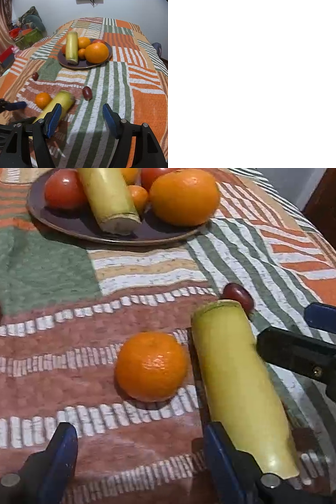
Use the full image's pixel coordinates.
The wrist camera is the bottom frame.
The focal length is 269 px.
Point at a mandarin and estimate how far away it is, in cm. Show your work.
Location: (151, 367)
Edge pixels: (145, 403), (158, 331)
Apparent span = √((158 - 145)² + (403 - 331)²) = 73 px
Physical span ≈ 3.7 cm
Distance = focal length · physical span / apparent span = 269 · 3.7 / 73 = 13.6 cm
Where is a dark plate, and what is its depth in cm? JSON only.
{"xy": [62, 219], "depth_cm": 21.3}
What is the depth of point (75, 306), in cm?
16.9
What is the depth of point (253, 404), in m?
0.11
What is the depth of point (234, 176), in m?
0.35
